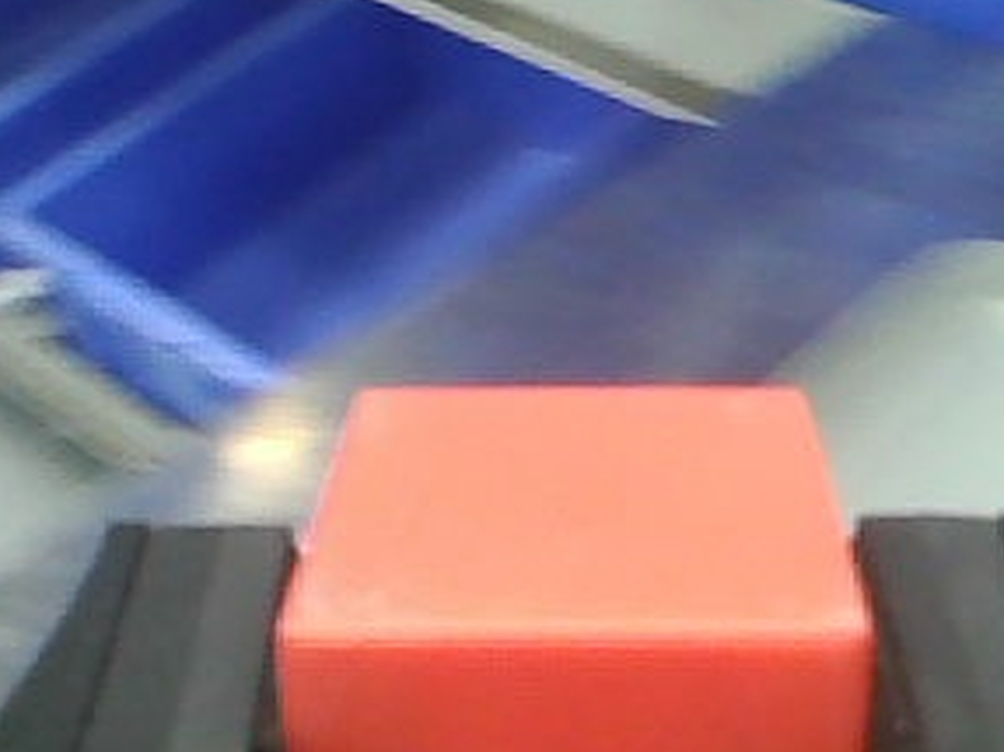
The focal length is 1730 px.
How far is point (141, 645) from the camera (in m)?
0.099
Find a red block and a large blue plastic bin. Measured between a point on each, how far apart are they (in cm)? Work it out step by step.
Red block: pixel (582, 631), depth ~ 9.7 cm
Large blue plastic bin: pixel (355, 155), depth ~ 149.5 cm
Offset across the image ~ 19.2 cm
Depth offset = 149.5 - 9.7 = 139.8 cm
Total distance = sqrt(offset across the image**2 + depth offset**2) = sqrt(19.2**2 + 139.8**2) = 141.1 cm
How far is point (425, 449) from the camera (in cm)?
11.6
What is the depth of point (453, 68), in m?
1.513
